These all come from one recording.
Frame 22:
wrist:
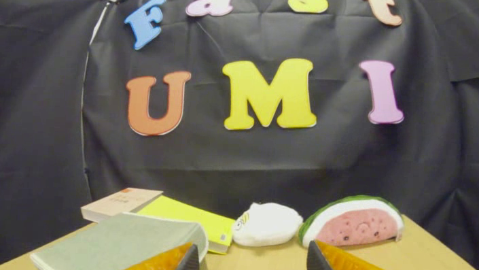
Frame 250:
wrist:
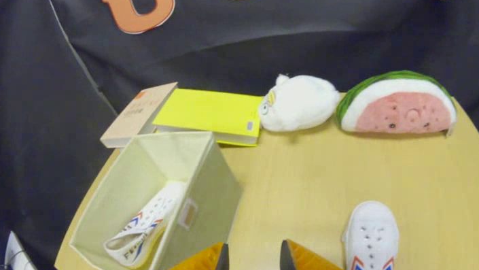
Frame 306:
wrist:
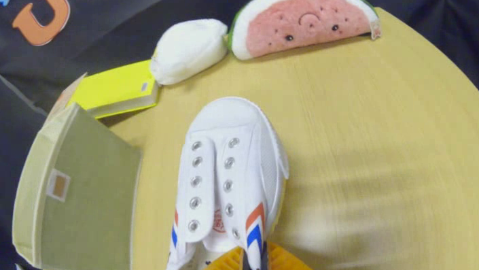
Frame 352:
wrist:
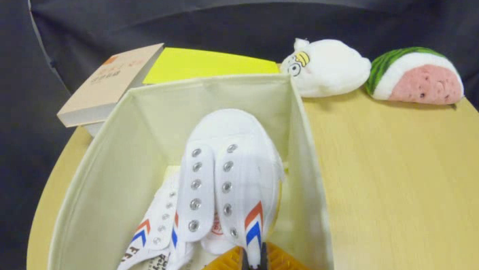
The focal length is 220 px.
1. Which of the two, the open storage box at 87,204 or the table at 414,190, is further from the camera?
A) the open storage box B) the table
B
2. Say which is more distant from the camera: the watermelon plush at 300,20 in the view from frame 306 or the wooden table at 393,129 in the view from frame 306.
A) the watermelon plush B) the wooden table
A
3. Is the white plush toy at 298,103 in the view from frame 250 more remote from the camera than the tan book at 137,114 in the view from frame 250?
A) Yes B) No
B
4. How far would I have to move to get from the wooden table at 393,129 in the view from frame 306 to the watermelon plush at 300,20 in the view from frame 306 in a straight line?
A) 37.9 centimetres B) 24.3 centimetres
B
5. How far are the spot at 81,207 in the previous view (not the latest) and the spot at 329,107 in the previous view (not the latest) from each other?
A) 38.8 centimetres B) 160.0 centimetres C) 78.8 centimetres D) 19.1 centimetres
A
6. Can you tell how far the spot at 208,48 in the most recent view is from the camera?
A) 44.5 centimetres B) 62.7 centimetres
B
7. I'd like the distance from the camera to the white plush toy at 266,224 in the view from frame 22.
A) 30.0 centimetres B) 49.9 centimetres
B
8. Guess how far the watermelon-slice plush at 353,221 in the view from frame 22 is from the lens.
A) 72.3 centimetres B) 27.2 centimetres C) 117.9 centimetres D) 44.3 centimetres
D
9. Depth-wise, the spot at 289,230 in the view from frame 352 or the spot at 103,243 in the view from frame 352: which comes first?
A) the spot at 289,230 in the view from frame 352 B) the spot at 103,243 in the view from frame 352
B
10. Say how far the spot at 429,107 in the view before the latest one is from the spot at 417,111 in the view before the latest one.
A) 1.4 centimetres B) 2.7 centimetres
B
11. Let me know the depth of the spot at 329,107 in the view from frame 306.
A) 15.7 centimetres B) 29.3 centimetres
B
